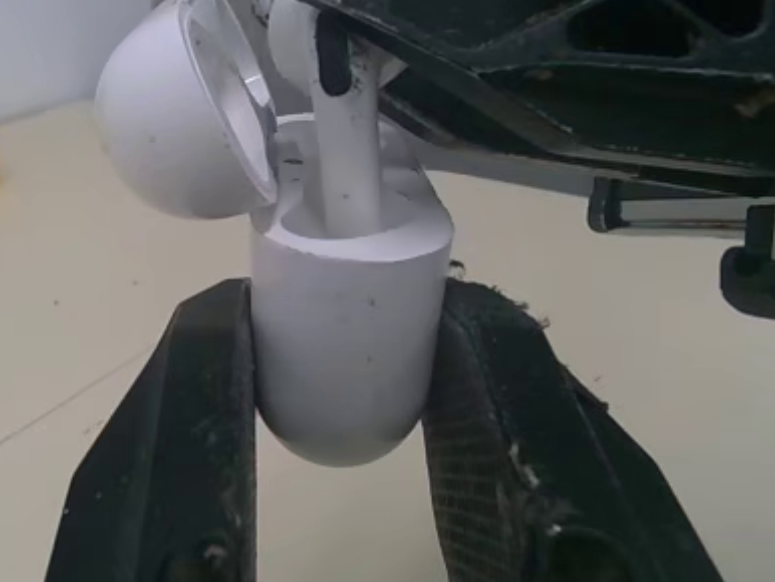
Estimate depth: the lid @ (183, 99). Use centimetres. 7.2
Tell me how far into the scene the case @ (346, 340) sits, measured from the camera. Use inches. 3.0
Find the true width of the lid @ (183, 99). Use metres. 0.018
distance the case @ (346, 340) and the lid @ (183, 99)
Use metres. 0.028
